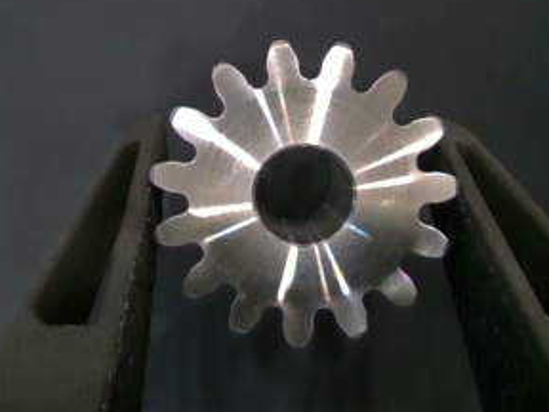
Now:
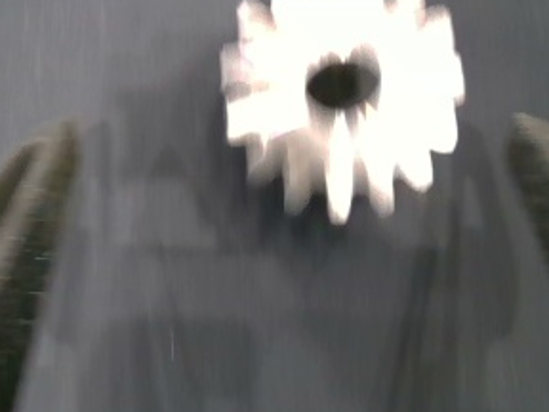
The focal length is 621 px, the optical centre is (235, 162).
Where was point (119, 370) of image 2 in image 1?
out of view
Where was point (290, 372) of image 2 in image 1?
out of view
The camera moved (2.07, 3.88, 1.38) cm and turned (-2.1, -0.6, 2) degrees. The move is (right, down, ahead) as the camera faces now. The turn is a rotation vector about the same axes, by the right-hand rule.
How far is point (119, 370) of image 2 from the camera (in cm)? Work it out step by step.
Same point in image 1: out of view, so can't triangulate
Depth by eye: about 16.5 cm
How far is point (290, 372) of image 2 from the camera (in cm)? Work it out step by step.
Same point in image 1: out of view, so can't triangulate
Depth by eye: about 16.5 cm
